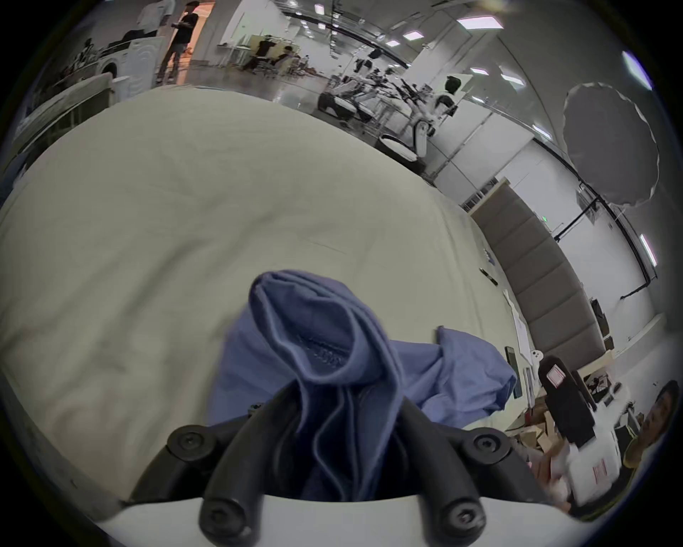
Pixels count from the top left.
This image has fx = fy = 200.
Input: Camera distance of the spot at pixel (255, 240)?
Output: roughly 23.6 centimeters
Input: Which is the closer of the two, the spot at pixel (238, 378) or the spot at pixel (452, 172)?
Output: the spot at pixel (238, 378)
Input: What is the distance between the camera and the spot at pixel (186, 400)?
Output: roughly 11.2 centimeters
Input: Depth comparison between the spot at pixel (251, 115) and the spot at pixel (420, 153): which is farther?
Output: the spot at pixel (420, 153)
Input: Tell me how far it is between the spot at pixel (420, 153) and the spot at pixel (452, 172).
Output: roughly 89.4 centimeters
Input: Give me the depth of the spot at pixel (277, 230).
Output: roughly 26.3 centimeters
